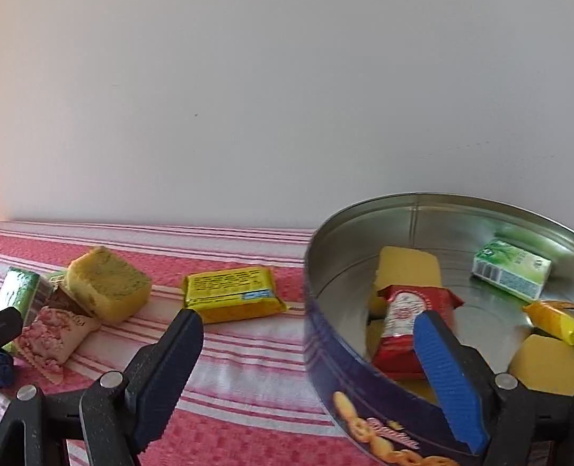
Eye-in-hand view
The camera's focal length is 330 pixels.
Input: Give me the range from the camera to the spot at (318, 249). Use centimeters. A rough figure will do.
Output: 24 centimeters.
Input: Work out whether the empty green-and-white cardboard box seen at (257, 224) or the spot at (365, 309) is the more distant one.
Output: I'd need a view that shows the empty green-and-white cardboard box, and this one doesn't.
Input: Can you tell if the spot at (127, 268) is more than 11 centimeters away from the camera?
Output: Yes.
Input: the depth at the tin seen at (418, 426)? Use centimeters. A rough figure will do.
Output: 11 centimeters.
